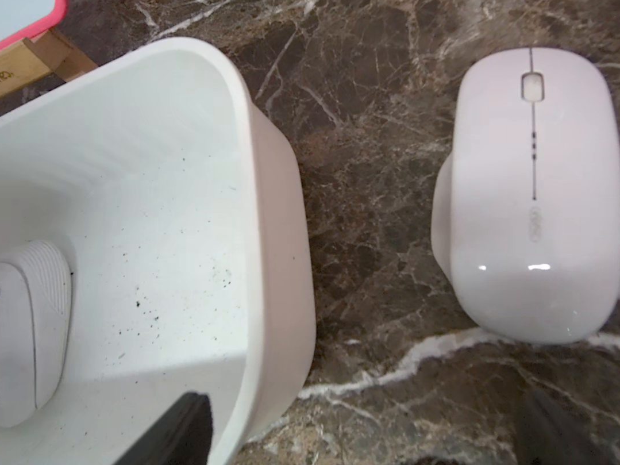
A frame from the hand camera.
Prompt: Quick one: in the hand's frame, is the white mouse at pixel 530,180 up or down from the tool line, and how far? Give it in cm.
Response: 3.2 centimetres up

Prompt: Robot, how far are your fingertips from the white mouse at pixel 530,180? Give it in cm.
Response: 9.0 centimetres

